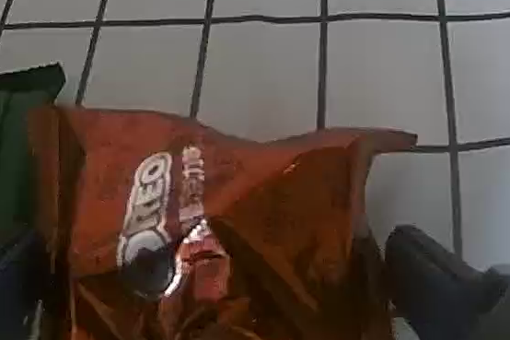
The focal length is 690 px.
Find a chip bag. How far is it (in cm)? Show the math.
Position in the image: (195, 244)
Endpoints: (49, 261), (379, 276)
Size in the image = √((379 - 49)² + (276 - 261)²) = 330 px
True size ≈ 6.2 cm
Depth = focal length · true size / size in the image = 690 · 6.2 / 330 = 13.0 cm
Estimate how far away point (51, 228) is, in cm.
12.7
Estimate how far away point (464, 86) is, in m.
0.192
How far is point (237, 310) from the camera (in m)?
0.119
